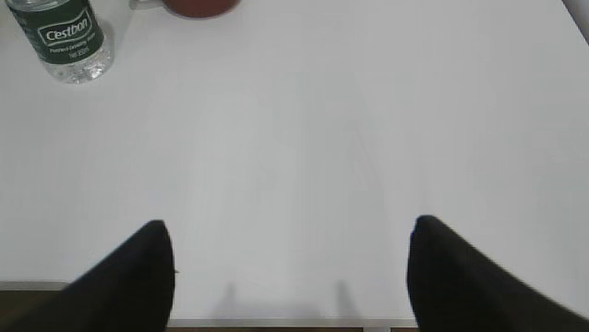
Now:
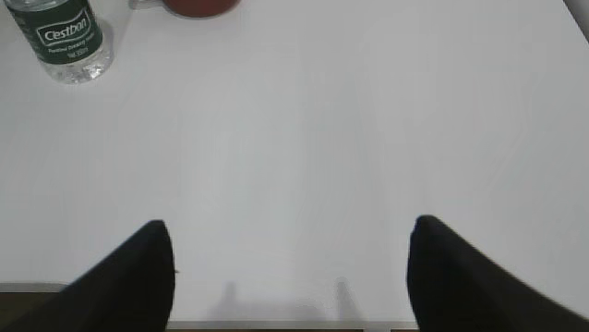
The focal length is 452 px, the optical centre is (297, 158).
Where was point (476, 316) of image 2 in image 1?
on the gripper
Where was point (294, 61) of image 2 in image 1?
[295, 61]
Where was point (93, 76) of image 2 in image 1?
[94, 76]
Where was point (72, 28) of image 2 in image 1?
[73, 28]
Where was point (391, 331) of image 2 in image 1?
[391, 329]
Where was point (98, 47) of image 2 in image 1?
[99, 47]
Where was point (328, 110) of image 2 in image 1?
[328, 110]
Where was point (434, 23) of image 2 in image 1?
[433, 23]
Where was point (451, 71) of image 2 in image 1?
[451, 71]
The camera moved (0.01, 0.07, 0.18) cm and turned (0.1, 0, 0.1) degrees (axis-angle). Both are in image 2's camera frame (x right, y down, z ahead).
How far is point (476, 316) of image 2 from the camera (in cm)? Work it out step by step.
Same point in image 1: it moves with the camera, so can't triangulate
Depth ≈ 8.4 cm
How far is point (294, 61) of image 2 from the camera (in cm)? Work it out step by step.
Same point in image 1: (295, 61)
Lens distortion: small
With the camera's turn undone = (295, 61) rotated by (-0.1, 0, -0.1) degrees = (295, 62)
Disparity in x = 295 − 294 = 1 px, too small to triangulate
Depth ≈ 42.4 cm
